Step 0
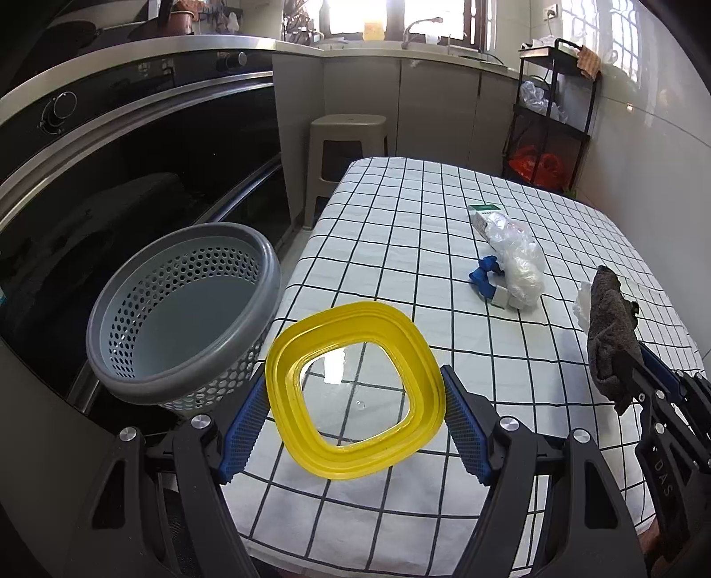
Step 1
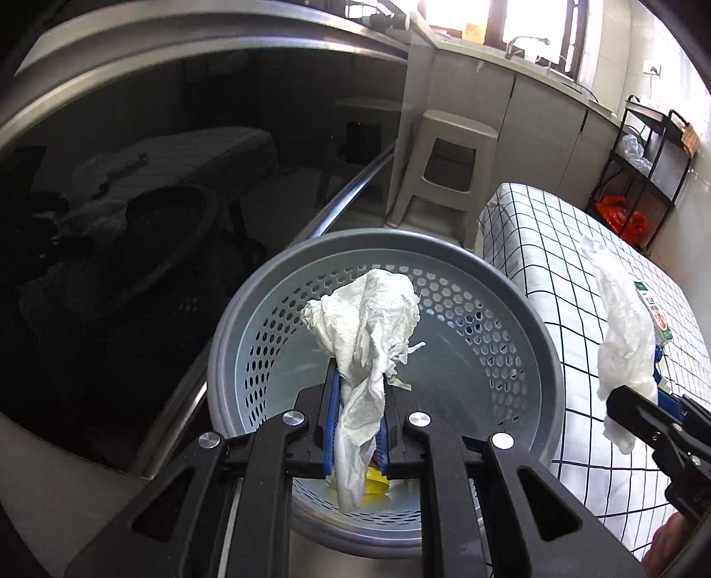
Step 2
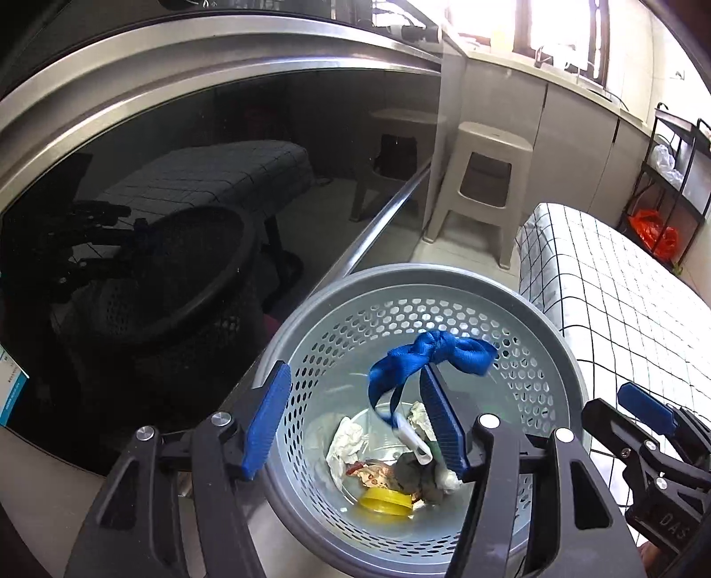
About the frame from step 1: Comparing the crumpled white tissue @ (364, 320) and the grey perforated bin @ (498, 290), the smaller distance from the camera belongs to the crumpled white tissue.
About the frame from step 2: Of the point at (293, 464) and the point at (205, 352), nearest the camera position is the point at (293, 464).
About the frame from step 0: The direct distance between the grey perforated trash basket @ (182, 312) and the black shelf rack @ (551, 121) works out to 115 cm.
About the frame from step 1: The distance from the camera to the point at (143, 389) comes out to 17 cm.
